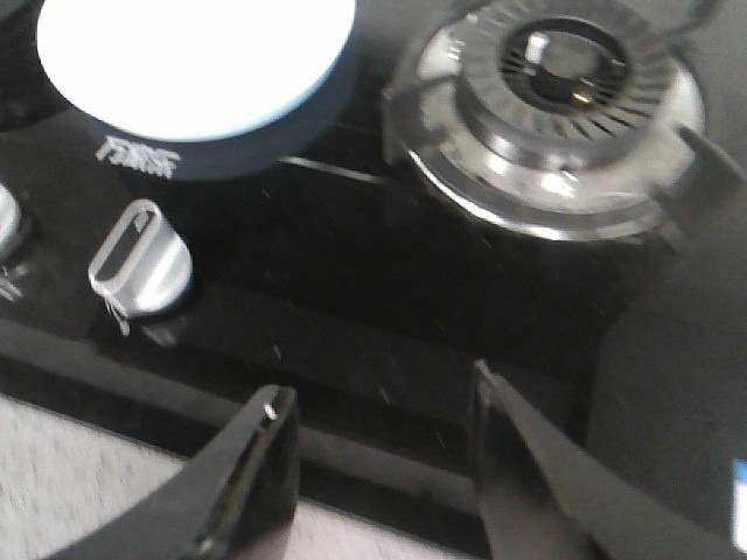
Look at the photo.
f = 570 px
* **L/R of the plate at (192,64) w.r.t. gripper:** left
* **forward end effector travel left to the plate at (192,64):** 26.9 cm
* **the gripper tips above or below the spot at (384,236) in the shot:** below
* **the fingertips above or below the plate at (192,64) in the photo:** below
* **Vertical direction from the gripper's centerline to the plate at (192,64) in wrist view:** up
